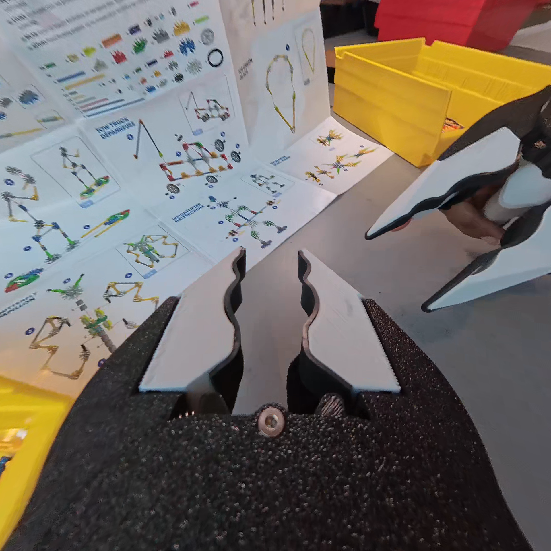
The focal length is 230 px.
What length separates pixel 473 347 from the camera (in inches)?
7.64

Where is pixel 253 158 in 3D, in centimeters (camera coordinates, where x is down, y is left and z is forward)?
(-19.2, 3.6, 38.0)

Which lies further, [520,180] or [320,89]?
[320,89]

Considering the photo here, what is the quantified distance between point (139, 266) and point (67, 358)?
10.0 cm

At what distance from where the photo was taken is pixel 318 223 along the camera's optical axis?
291mm

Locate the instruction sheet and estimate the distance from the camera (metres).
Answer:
(179, 179), 0.332 metres

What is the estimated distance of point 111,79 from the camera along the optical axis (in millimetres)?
227

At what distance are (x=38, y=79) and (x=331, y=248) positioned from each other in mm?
309

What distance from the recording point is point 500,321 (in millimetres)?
208

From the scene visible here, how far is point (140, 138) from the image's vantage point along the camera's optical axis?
0.284 meters

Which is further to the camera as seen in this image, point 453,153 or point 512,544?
point 453,153

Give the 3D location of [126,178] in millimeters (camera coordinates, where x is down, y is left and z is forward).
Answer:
(-126, 193, 300)

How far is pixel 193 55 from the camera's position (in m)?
0.254

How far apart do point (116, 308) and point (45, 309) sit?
2.54 inches

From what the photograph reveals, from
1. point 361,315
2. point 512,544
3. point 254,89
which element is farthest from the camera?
point 254,89

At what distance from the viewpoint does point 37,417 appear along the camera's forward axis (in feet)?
0.402

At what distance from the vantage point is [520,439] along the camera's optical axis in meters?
0.156

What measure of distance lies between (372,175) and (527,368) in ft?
0.954
